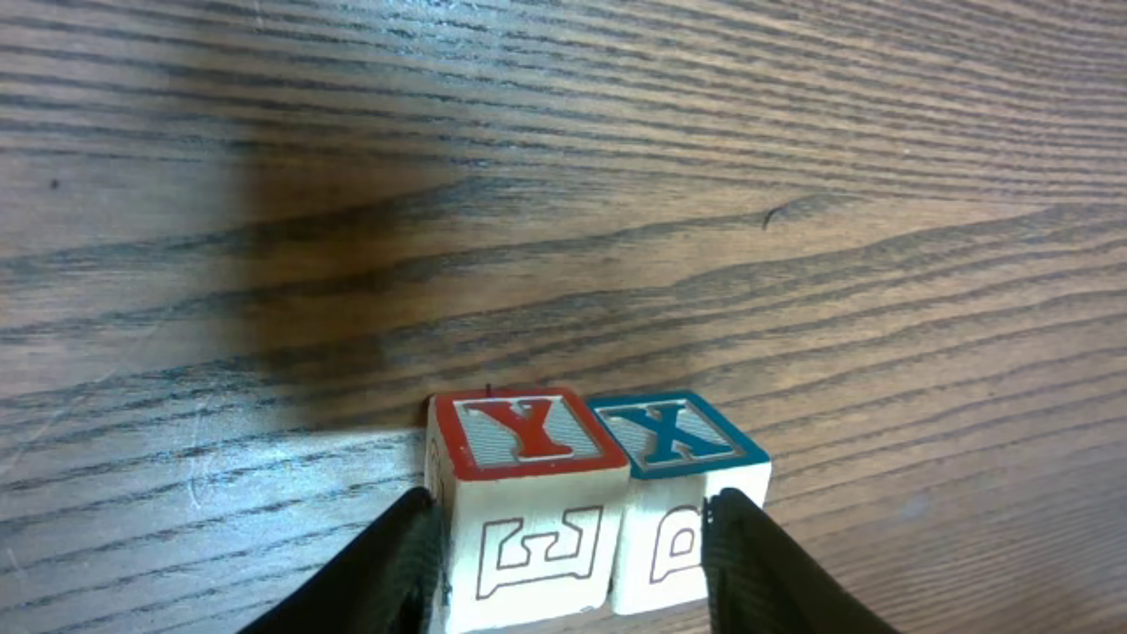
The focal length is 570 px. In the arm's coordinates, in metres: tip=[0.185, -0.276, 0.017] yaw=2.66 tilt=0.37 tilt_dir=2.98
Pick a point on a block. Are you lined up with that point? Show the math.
Block: pixel (525, 469)
Where the gripper would land: (560, 521)
Offset right in the image ≈ -0.006 m
Offset up in the image ≈ 0.012 m
Image right, in the arm's axes = (cos(yaw), sin(yaw)) = (cos(2.66), sin(2.66)) = (-0.886, 0.463)
Image up, in the arm's axes = (-sin(yaw), cos(yaw)) = (-0.463, -0.886)
Move = offset right × image right + offset up × image up = -0.006 × (-0.886, 0.463) + 0.012 × (-0.463, -0.886) = (0.000, -0.013) m
Target = tip + move = (0.185, -0.276) + (0.000, -0.013) = (0.185, -0.289) m
Distance to move = √(0.000² + (-0.013)²) = 0.013 m
Lined up (within 0.02 m)? 0.013 < 0.02, so yes
